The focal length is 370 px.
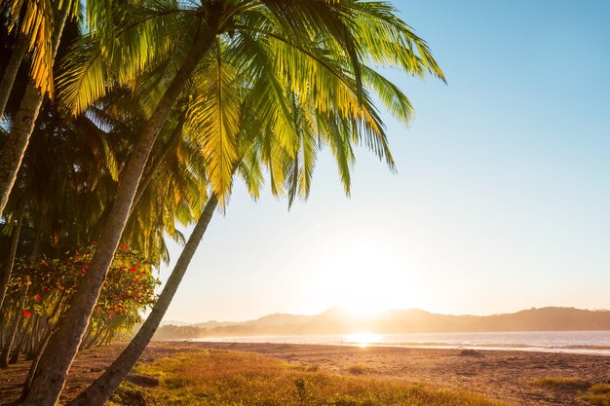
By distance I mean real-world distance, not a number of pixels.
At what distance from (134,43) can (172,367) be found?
16.4m

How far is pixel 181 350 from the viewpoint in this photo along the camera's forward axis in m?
37.9

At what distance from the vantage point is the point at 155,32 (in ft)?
19.2

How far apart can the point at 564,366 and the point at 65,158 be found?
84.5 feet

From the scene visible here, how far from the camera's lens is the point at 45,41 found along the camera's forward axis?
8.38 feet

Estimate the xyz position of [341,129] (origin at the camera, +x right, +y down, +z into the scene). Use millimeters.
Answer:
(767, -1554, 7703)

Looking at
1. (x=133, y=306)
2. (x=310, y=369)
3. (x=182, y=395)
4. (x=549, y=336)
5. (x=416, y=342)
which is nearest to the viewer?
(x=133, y=306)

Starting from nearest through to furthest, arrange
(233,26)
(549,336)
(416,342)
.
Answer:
(233,26) < (416,342) < (549,336)

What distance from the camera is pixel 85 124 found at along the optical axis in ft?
31.1

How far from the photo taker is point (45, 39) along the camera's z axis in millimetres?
2559

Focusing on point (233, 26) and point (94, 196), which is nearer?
point (233, 26)

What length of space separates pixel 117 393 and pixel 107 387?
2.99m

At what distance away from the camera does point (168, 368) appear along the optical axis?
17.3 meters

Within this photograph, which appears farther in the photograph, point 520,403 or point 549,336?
point 549,336

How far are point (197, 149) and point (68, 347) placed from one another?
17.9ft

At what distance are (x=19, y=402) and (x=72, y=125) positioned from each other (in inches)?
254

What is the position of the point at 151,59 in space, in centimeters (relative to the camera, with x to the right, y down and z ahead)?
(-279, -260, 667)

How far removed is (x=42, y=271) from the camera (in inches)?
312

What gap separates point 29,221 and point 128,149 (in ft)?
25.7

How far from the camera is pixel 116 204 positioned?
4.55 metres

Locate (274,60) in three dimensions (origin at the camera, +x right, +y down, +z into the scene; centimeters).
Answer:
(-53, -243, 628)

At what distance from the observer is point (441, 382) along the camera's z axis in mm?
16172
